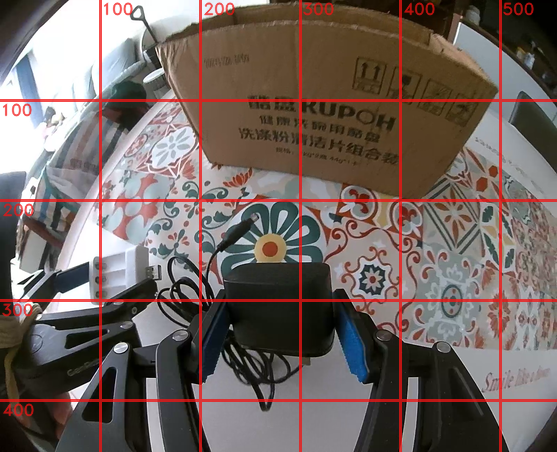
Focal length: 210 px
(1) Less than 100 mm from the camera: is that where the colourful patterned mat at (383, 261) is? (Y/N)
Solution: N.
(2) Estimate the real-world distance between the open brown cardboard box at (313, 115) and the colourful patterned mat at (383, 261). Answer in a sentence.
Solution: The distance is about 131 mm.
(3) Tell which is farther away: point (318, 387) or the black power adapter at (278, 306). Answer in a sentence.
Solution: Point (318, 387) is more distant.
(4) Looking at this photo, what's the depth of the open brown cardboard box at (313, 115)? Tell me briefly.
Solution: About 133 mm.
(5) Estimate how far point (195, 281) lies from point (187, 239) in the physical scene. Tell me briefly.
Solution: 43 mm or so.
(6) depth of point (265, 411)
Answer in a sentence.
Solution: It's roughly 132 mm from the lens.
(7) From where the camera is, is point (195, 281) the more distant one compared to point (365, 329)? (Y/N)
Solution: Y.
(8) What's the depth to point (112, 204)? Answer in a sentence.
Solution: Point (112, 204) sits about 222 mm away.
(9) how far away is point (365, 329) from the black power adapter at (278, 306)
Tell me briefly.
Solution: Around 40 mm, point to point.
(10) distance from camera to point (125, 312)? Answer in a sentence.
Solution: It's about 96 mm away.
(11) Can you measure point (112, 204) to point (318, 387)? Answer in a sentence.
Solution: My estimate is 316 mm.
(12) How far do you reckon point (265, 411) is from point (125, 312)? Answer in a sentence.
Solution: That's roughly 130 mm.
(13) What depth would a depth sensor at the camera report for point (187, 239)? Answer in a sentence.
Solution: The depth is 193 mm.
